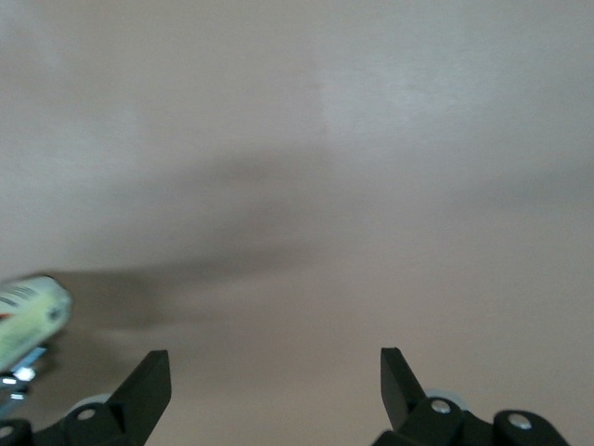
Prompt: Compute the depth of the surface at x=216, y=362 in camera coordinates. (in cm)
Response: 46.8 cm

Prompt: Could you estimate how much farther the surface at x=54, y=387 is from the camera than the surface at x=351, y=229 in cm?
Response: 7.2 cm

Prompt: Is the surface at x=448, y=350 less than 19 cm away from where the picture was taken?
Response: No

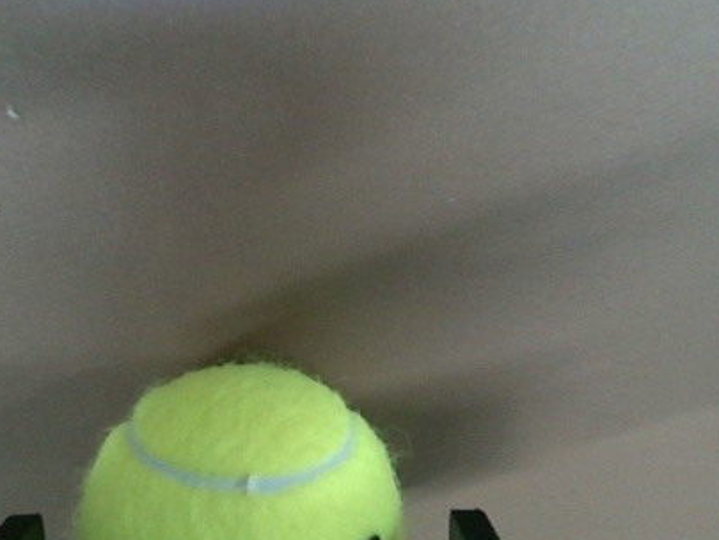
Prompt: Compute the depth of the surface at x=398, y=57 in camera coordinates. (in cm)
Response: 13.3 cm

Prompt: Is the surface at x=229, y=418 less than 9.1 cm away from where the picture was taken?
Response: No

